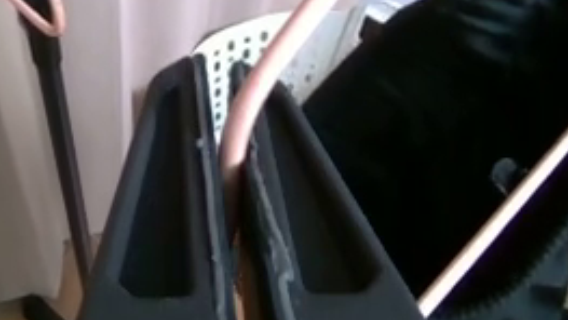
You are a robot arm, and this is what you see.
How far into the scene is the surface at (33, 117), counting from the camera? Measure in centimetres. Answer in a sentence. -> Seen from the camera, the surface at (33, 117) lies at a depth of 91.0 centimetres.
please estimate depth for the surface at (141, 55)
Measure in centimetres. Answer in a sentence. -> The range from the camera to the surface at (141, 55) is 106.2 centimetres.
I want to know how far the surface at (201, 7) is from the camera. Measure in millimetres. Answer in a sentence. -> In camera coordinates, the surface at (201, 7) has a depth of 1118 millimetres.
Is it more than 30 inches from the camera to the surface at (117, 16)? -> yes
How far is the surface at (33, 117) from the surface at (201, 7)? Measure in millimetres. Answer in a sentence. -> A straight line from the surface at (33, 117) to the surface at (201, 7) would be 347 millimetres long.
